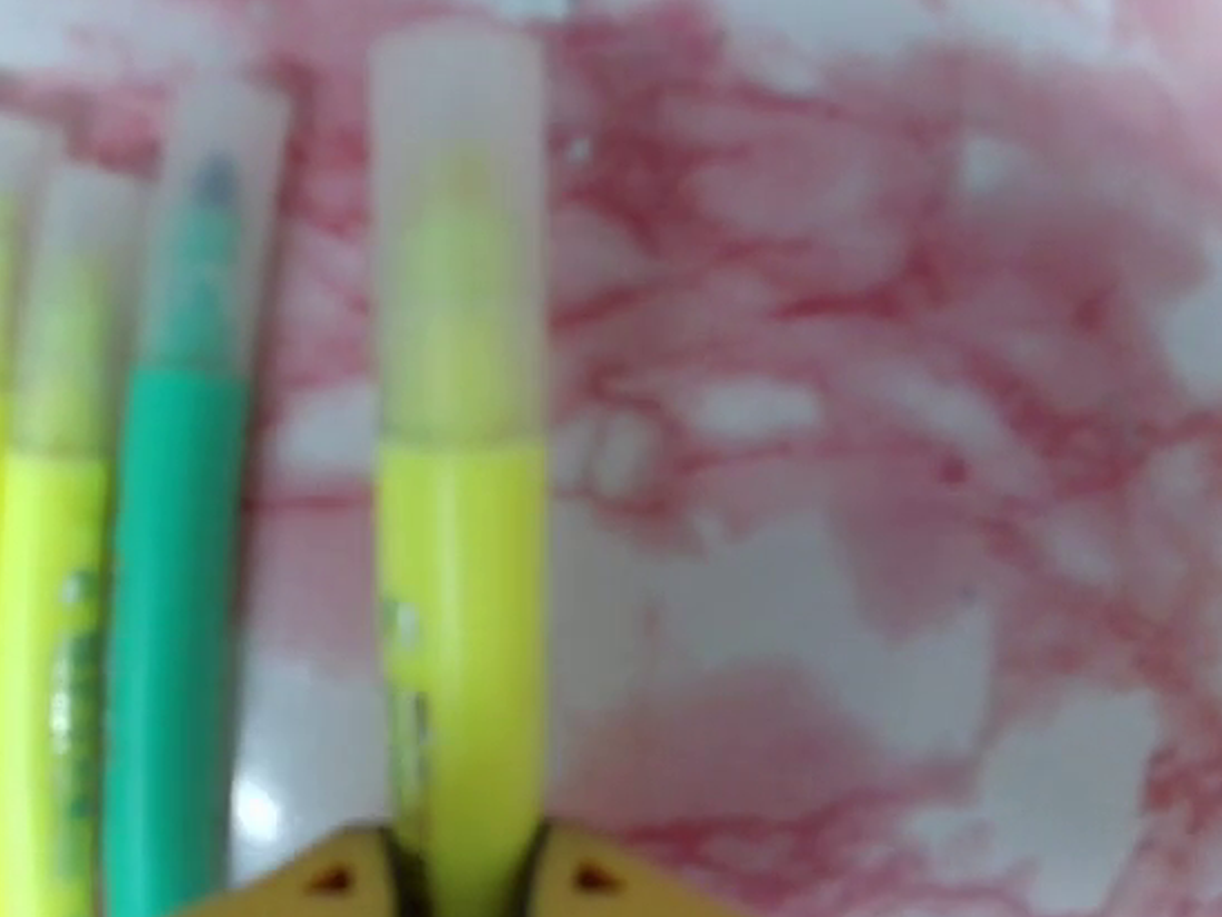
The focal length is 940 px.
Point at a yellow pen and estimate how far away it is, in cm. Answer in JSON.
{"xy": [456, 806], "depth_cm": 7.9}
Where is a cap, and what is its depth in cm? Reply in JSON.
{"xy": [467, 277], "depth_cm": 7.9}
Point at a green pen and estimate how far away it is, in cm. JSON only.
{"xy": [170, 701], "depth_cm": 10.5}
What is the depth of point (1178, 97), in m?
0.117
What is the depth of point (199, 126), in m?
0.115
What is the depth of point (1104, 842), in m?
0.117
